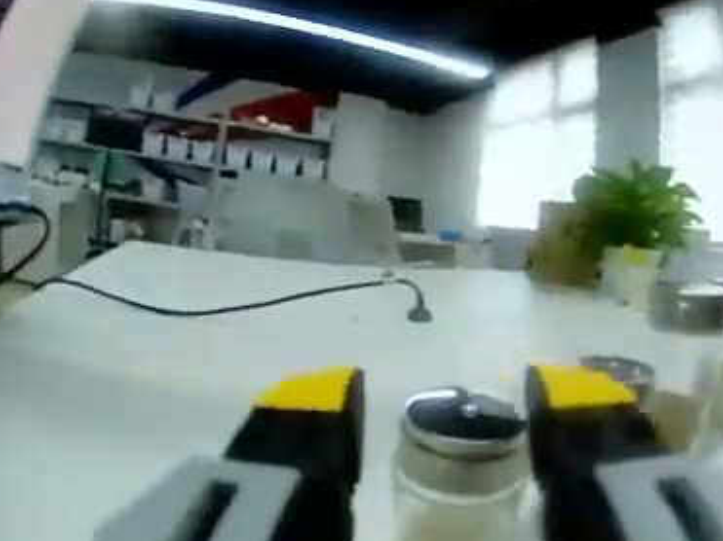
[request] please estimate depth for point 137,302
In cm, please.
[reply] 46.6 cm
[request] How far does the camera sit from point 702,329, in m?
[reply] 0.171 m
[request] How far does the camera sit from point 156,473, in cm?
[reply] 18.6 cm
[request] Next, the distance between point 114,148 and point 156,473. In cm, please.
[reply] 387.1 cm
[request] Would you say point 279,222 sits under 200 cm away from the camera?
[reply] yes
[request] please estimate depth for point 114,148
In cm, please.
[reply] 315.7 cm
